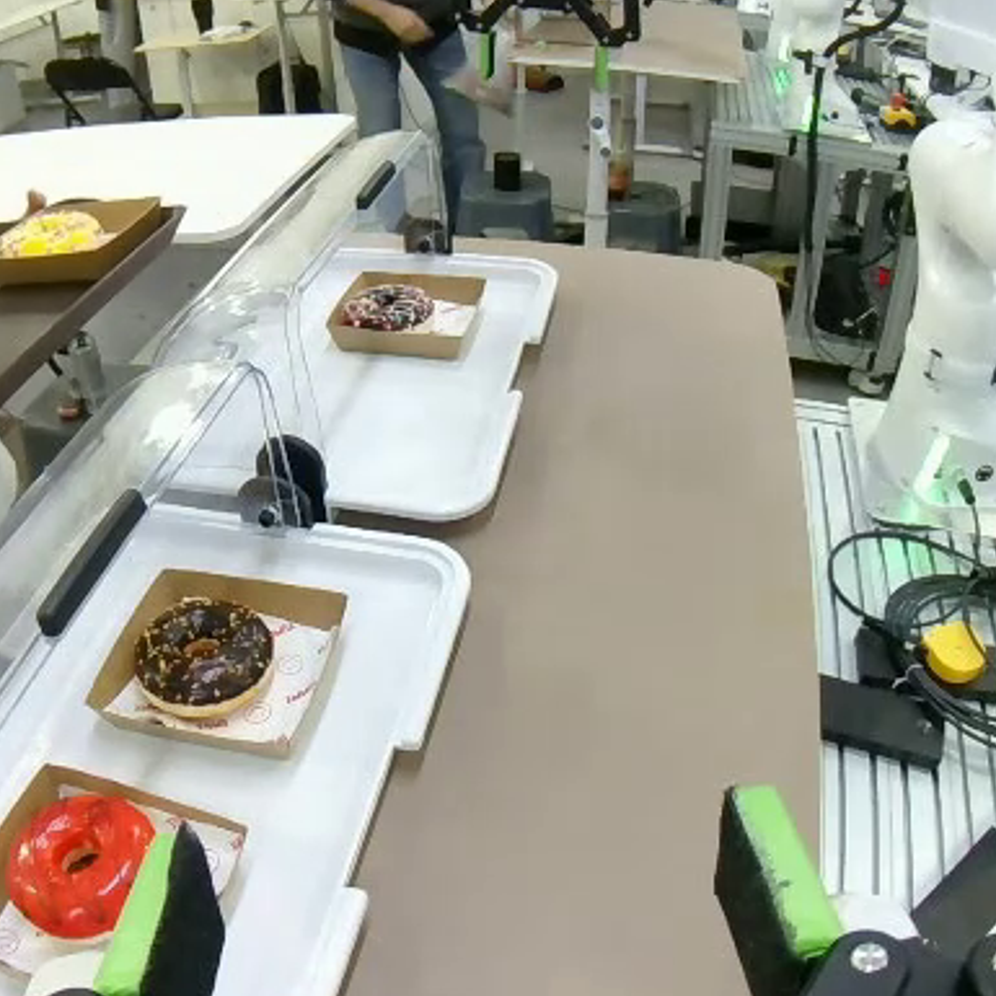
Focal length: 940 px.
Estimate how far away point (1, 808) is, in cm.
53.0
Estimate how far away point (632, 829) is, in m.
0.54
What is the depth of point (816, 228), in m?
2.13
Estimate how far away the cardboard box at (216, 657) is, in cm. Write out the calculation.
Physical size ≈ 14.2 cm
Edges: (118, 639), (321, 678)
Size in pixels = √((321 - 118)² + (678 - 639)²) = 207 px
Distance from the camera = focal length × physical size / size in pixels = 940 × 14.2 / 207 = 64.5 cm
